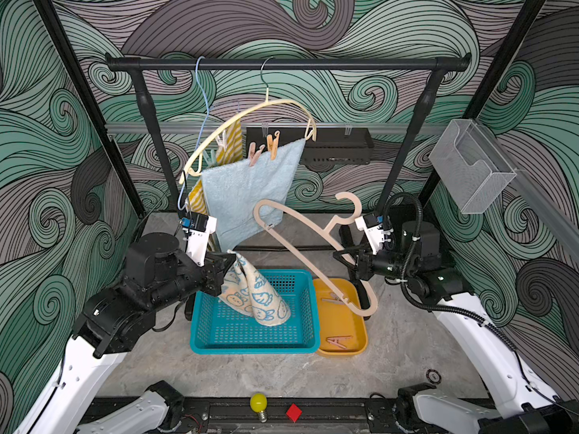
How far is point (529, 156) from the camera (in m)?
0.746
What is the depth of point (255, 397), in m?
0.756
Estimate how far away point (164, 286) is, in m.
0.456
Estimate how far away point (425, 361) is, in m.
0.846
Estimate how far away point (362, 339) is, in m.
0.835
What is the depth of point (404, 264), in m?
0.564
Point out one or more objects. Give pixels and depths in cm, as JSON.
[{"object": "blue wire hanger", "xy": [180, 195], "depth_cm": 56.1}, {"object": "orange clothespin", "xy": [272, 144], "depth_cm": 67.0}]
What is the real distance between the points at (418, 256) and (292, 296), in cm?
48.6
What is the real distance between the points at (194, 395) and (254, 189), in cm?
58.0
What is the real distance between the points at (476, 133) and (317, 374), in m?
0.864
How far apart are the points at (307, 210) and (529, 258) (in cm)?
75.1
